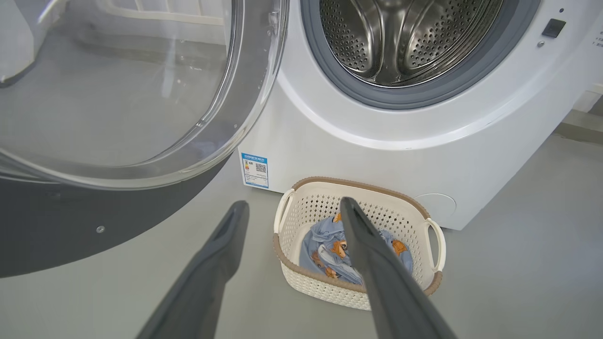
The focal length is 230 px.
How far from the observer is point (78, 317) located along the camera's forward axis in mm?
391

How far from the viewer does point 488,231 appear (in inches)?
22.35

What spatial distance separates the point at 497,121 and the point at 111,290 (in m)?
0.750

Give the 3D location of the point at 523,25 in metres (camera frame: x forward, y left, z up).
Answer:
(0.287, -0.291, 0.184)

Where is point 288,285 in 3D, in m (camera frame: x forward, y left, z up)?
(0.461, 0.025, -0.241)

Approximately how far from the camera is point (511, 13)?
285 mm

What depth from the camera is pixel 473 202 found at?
1.592 ft

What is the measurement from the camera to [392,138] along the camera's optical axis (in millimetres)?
443

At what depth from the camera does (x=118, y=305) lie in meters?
0.413

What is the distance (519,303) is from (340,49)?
0.609m

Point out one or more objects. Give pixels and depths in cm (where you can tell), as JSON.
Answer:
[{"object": "open door", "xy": [118, 93]}, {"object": "basket", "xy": [305, 278], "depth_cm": 35.4}]

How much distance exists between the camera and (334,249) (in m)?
0.430

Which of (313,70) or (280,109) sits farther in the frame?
(280,109)

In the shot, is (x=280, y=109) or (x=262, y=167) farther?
(x=262, y=167)

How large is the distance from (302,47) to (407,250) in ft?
1.403

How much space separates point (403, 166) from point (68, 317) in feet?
2.241

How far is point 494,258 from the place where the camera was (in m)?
0.517

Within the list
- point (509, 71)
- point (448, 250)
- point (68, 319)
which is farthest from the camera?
point (448, 250)
